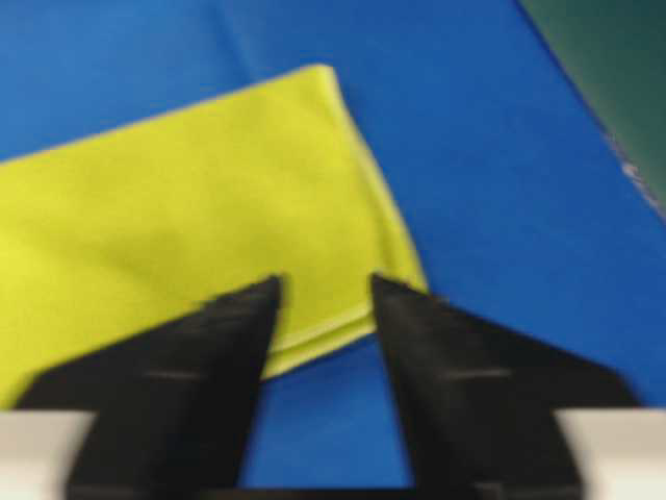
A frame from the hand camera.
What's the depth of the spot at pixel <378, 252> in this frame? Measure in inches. Its depth is about 13.3in.
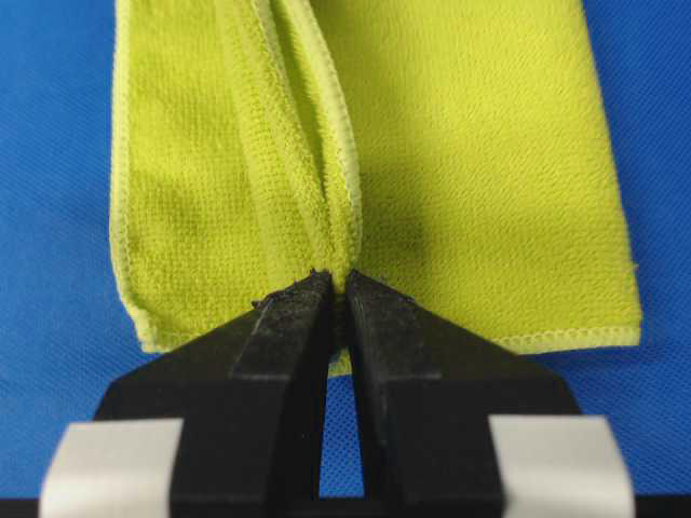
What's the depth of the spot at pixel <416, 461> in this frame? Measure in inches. Its depth is about 3.2in.
